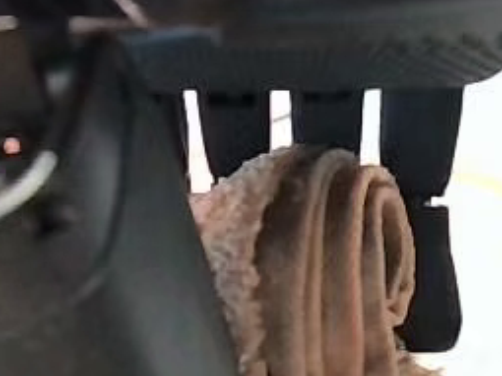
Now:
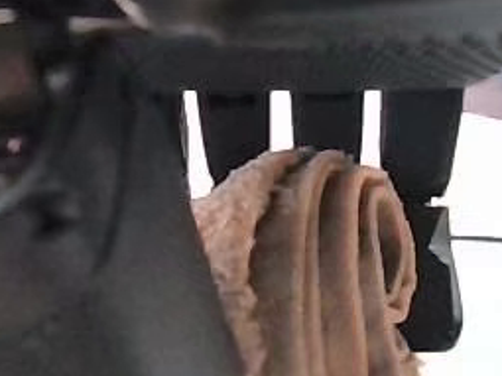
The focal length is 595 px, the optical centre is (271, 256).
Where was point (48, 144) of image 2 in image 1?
on the gripper
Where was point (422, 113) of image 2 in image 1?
on the gripper
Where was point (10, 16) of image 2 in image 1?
on the gripper
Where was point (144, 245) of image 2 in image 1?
on the gripper
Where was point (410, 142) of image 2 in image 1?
on the gripper
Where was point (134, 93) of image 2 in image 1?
on the gripper
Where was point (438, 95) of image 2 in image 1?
on the gripper
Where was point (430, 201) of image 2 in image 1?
on the gripper
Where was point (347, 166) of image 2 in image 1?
on the gripper
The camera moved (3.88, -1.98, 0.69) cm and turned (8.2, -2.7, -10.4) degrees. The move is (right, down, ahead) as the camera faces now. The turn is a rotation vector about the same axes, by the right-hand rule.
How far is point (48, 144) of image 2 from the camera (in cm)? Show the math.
In image 1: it moves with the camera, so can't triangulate
Estimated depth: about 5.5 cm
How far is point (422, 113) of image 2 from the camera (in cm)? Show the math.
In image 1: it moves with the camera, so can't triangulate
Estimated depth: about 11.6 cm
